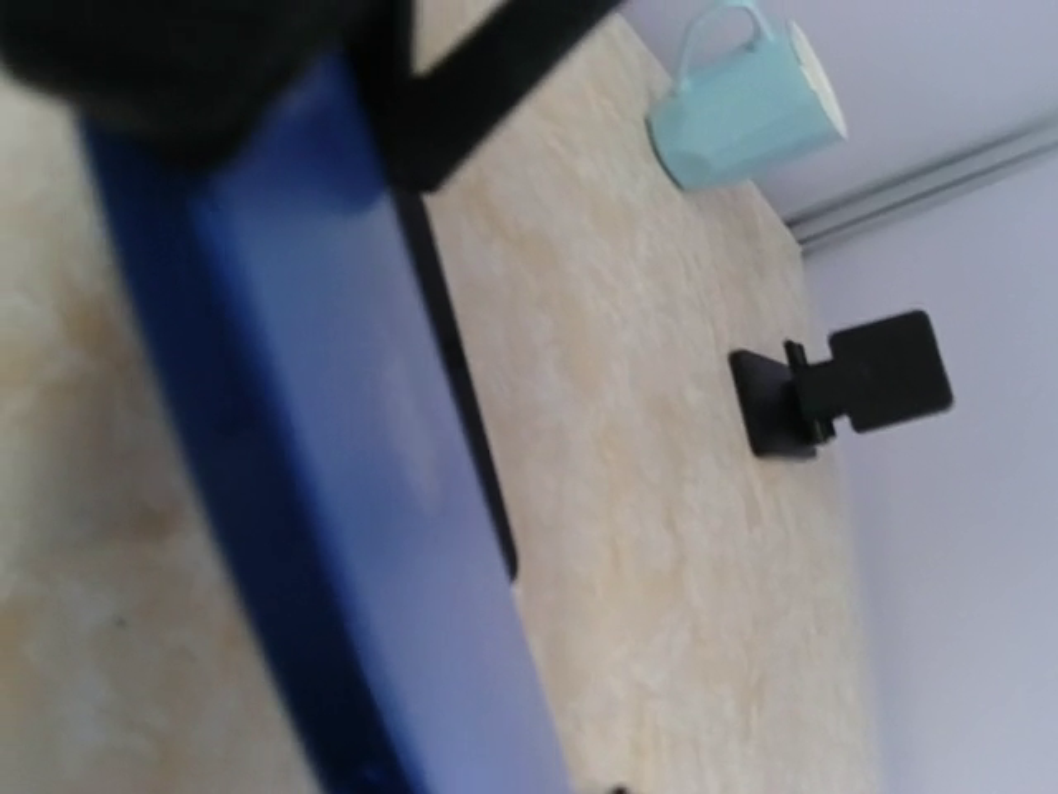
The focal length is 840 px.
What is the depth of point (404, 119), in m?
0.112
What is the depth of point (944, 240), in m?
0.724
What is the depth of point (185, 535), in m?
0.195
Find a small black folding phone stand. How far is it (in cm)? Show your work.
Pixel: (883, 379)
Edges: (743, 410), (942, 366)
Apparent span = sqrt((942 - 743)^2 + (410 - 366)^2) = 204 px
Real span ≈ 13.0 cm
Distance = focal length * real span / apparent span = 840 * 13.0 / 204 = 53.5 cm
